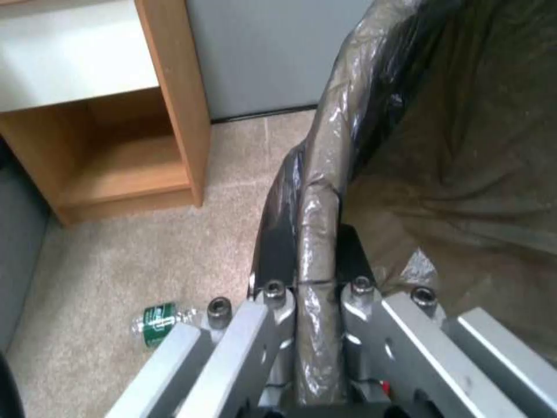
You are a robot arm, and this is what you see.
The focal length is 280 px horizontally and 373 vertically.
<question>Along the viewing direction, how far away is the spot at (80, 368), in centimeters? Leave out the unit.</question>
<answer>59.3</answer>
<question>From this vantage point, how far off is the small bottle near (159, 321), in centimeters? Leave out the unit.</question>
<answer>57.4</answer>
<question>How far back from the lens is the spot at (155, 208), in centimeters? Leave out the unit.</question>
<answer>82.5</answer>
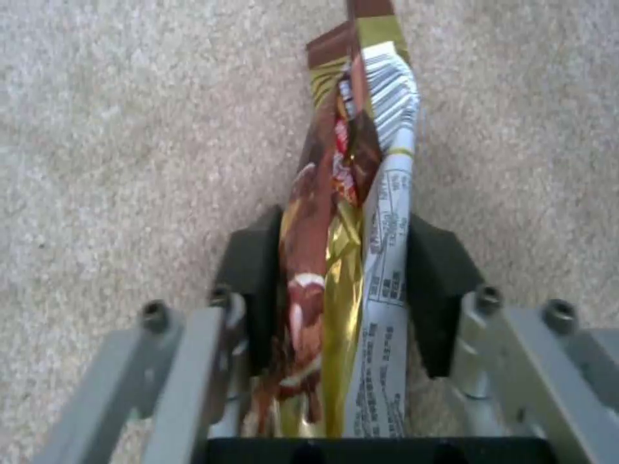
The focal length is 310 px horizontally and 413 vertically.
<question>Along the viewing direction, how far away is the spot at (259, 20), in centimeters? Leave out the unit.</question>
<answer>15.6</answer>
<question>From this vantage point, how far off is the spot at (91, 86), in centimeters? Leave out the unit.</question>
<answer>14.7</answer>
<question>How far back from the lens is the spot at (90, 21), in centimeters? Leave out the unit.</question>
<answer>15.5</answer>
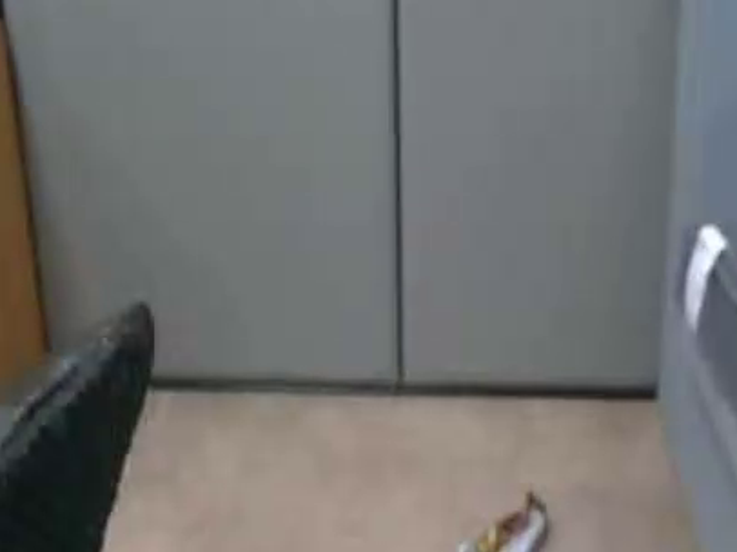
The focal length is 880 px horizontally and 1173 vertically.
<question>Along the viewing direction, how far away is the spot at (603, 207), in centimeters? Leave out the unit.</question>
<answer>132.1</answer>
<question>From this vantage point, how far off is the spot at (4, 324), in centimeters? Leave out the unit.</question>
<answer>137.2</answer>
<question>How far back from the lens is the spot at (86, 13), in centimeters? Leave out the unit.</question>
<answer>133.2</answer>
